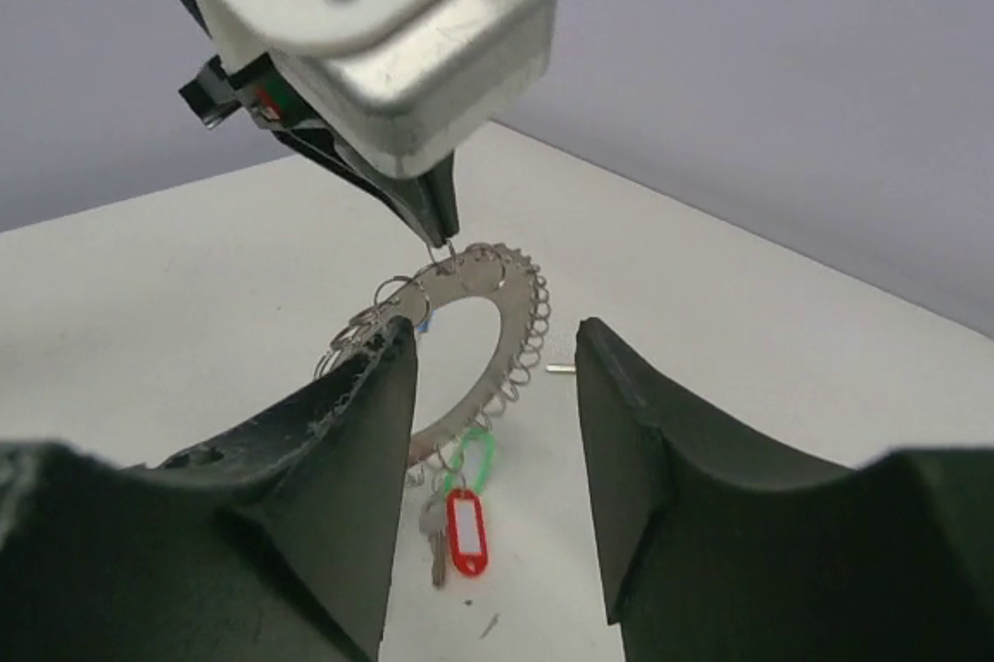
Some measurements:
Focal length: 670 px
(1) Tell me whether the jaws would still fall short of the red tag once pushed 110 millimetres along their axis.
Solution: No.
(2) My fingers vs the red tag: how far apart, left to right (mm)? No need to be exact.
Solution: 22 millimetres left.
